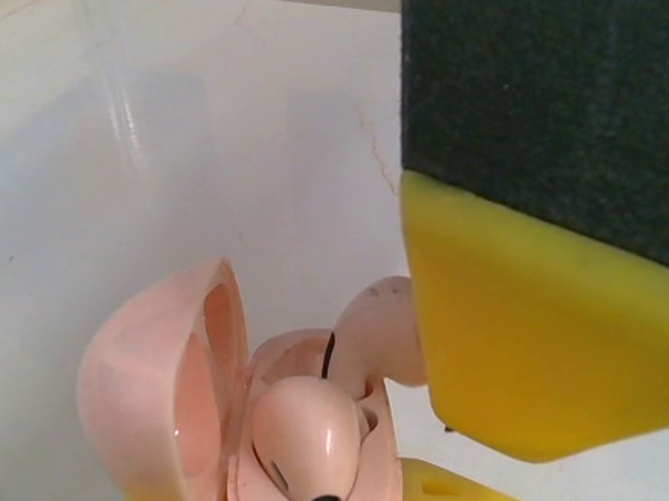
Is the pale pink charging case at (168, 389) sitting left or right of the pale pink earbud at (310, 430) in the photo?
Left.
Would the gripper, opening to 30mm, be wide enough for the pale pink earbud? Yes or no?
Yes.
